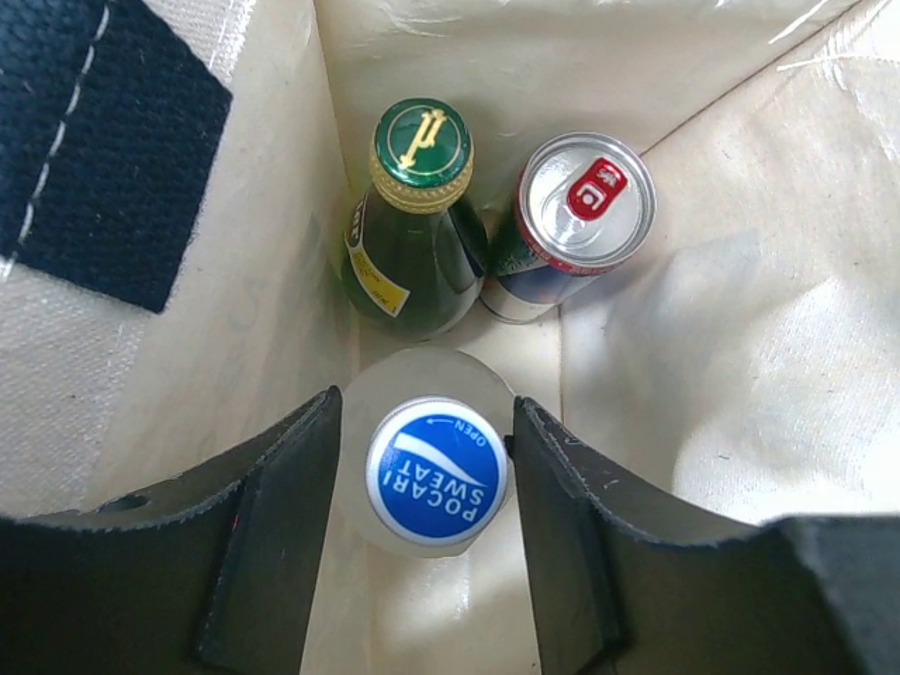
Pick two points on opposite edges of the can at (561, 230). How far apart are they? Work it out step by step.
Actual size ≈ 4.6 cm
Endpoints: (511, 209), (628, 258)
Size in pixels = sqrt((628 - 511)^2 + (258 - 209)^2) = 127 px
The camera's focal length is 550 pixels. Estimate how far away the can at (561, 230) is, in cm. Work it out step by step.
Distance from the camera = focal length * actual size / size in pixels = 550 * 4.6 / 127 = 19.9 cm
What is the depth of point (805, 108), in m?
0.145
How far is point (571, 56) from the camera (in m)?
0.159
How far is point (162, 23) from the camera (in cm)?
7.7
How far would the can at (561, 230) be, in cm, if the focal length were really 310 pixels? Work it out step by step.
Distance from the camera = focal length * actual size / size in pixels = 310 * 4.6 / 127 = 11.2 cm
